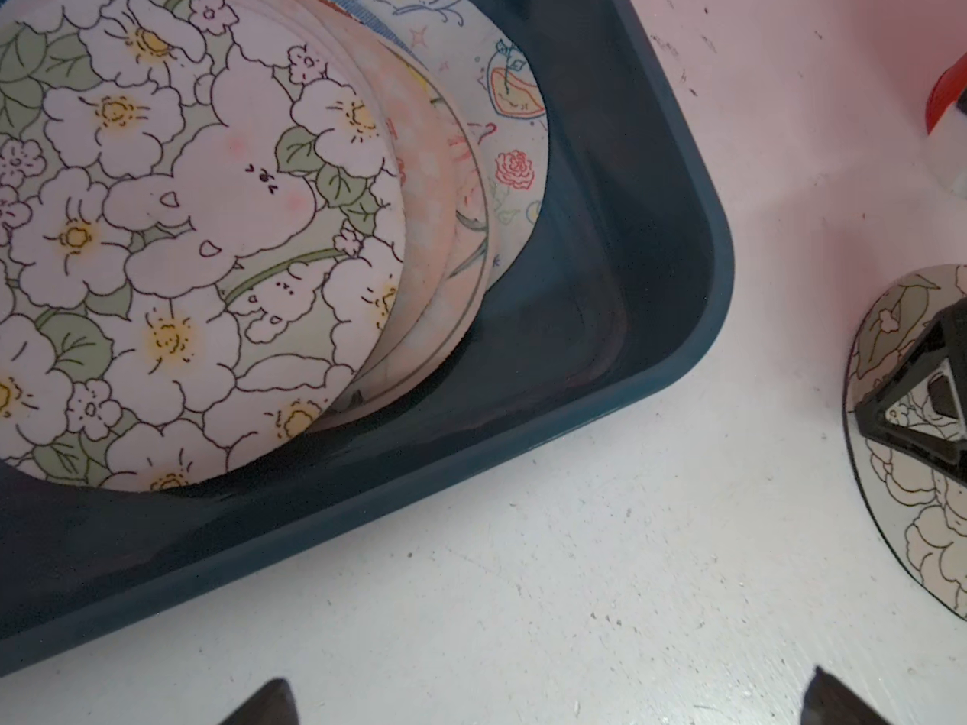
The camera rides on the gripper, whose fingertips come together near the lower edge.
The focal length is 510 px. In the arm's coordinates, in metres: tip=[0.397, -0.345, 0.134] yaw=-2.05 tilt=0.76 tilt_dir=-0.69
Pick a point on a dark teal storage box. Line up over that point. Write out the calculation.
Dark teal storage box: at (679, 283)
Spot straight below the gripper: (488, 633)
Error right in the picture ≈ 0.064 m
Error up in the picture ≈ 0.119 m
Picture right, in the arm's axes = (cos(yaw), sin(yaw)) = (cos(-2.05), sin(-2.05)) = (-0.461, -0.887)
Picture up, in the arm's axes = (-sin(yaw), cos(yaw)) = (0.887, -0.461)
Move = error right * picture right + error up * picture up = 0.064 * (-0.461, -0.887) + 0.119 * (0.887, -0.461) = (0.076, -0.112) m
New position = tip + move = (0.397, -0.345) + (0.076, -0.112) = (0.473, -0.457) m
Distance to move = sqrt(0.076^2 + (-0.112)^2) = 0.135 m
Lined up already (within 0.02 m)? 0.135 >= 0.02, so no
